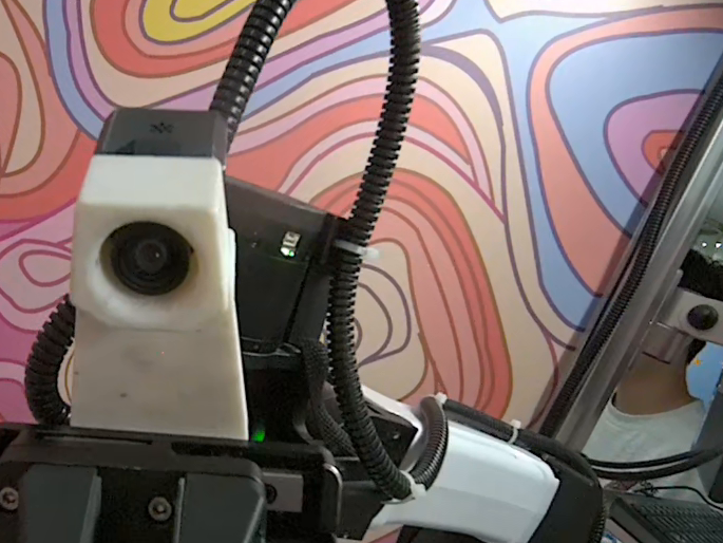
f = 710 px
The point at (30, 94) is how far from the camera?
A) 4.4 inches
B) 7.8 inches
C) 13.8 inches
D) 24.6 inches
D)

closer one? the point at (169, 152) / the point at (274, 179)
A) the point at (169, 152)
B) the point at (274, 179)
A)

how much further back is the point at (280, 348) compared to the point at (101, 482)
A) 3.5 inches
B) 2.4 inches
A)

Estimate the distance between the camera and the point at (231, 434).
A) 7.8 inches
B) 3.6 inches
A)

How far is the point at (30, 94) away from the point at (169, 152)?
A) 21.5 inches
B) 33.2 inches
A)

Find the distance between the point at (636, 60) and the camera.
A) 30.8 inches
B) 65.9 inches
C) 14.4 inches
A)

